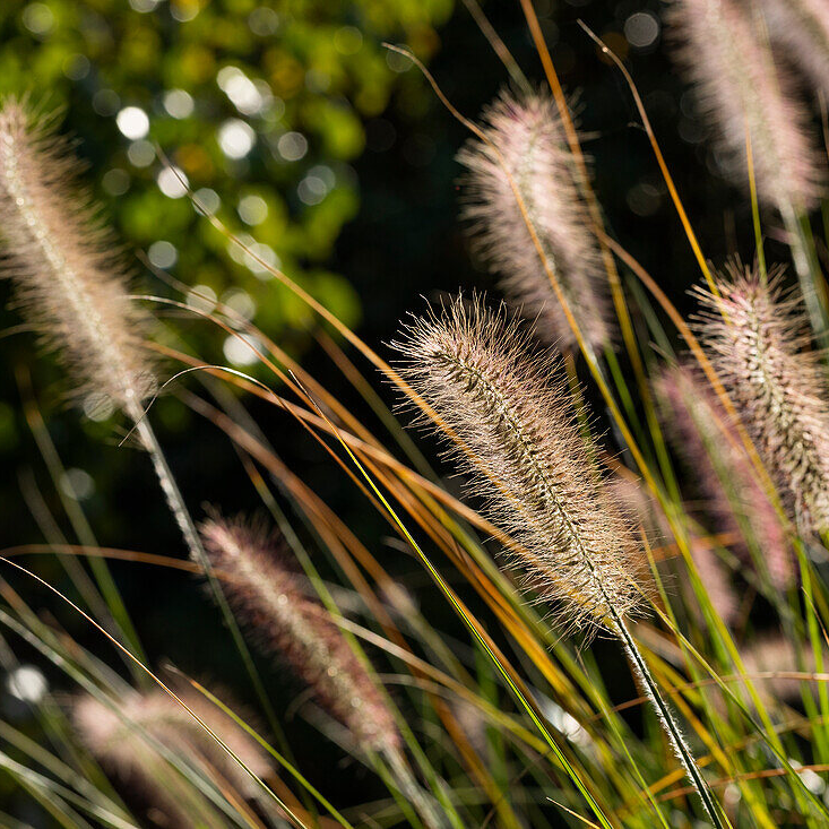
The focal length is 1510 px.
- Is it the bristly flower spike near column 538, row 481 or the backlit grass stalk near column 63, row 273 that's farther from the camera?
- The backlit grass stalk
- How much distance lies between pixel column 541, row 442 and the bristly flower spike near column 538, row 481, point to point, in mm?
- Roughly 10 millimeters
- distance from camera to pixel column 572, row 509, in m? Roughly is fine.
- Roughly 0.39 meters
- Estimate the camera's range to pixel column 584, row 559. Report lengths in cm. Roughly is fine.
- Roughly 39 centimeters
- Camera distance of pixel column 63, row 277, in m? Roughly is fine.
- Roughly 0.53 meters
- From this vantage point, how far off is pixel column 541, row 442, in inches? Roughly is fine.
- Roughly 15 inches
